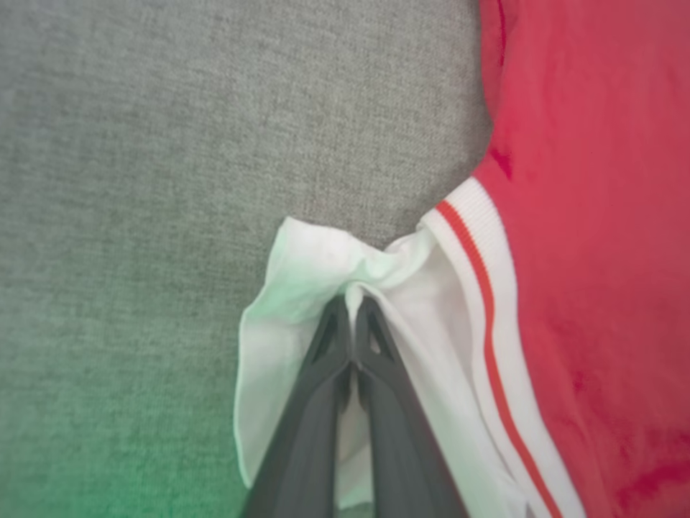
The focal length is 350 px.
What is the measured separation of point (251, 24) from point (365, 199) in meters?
0.060

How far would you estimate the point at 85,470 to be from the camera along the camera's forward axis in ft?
0.278

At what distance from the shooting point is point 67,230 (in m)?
0.086

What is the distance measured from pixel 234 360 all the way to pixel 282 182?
0.161 feet

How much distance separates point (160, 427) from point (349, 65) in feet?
0.369

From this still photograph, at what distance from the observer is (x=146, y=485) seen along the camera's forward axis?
3.45 inches

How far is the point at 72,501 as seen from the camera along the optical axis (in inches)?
3.30

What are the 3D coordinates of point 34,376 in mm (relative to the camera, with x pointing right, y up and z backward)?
(-73, -27, -83)

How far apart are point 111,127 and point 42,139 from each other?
0.052 ft

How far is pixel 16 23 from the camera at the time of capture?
87 millimetres

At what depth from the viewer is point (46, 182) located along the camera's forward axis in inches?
3.36

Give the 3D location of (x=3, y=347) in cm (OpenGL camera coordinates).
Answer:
(-7.9, -2.0, -8.1)

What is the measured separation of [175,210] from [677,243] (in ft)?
0.656

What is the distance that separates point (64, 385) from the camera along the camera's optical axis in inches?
3.31

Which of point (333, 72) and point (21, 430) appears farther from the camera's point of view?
point (333, 72)

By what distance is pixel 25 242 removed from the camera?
0.274ft

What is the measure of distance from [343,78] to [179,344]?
87mm

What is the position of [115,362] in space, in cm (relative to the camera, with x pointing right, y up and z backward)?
(-5.6, -2.5, -8.7)

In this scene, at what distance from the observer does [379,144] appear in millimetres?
106
